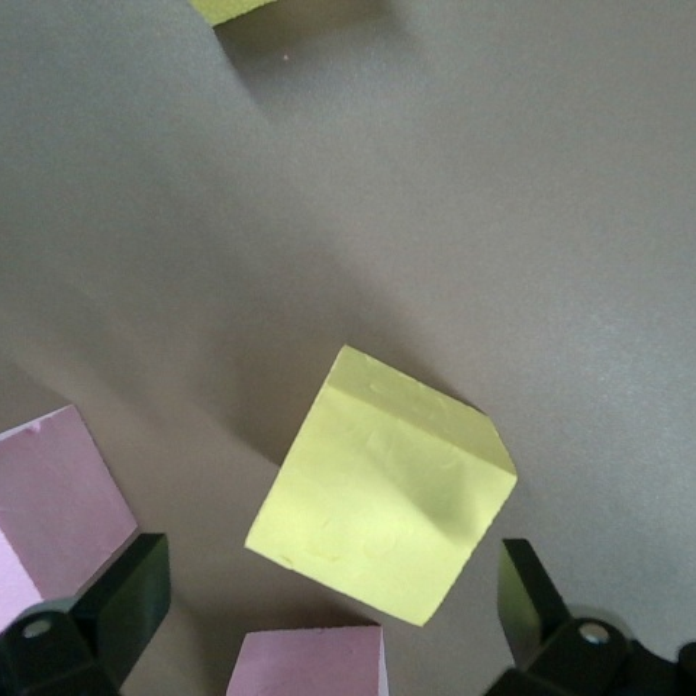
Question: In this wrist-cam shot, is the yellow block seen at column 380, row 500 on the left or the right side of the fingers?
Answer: Right.

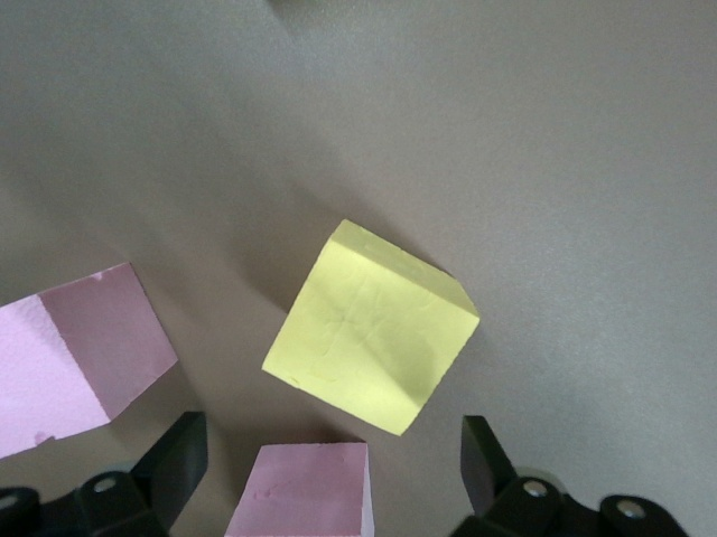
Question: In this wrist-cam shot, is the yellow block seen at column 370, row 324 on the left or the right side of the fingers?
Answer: Right.

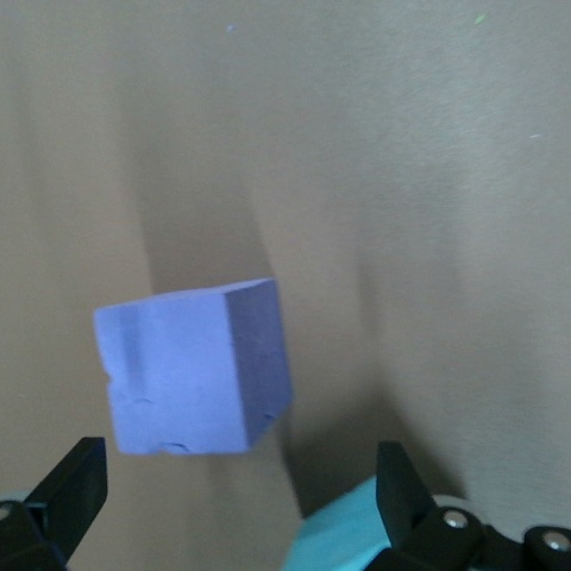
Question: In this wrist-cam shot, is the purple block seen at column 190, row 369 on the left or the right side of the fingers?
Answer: Left.

